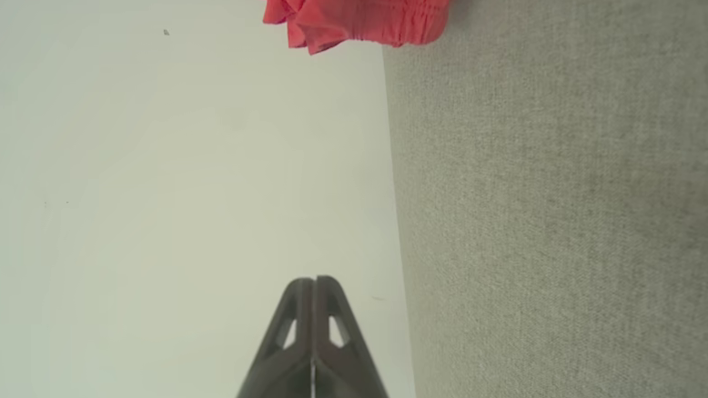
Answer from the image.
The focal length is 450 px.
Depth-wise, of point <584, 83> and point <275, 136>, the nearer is point <584, 83>.
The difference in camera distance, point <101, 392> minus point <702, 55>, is 17.8 in.
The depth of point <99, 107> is 17.8 in.
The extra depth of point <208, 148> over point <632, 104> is 14.3 in.
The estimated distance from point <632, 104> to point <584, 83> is 0.8 in.
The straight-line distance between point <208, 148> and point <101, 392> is 14.7 in.
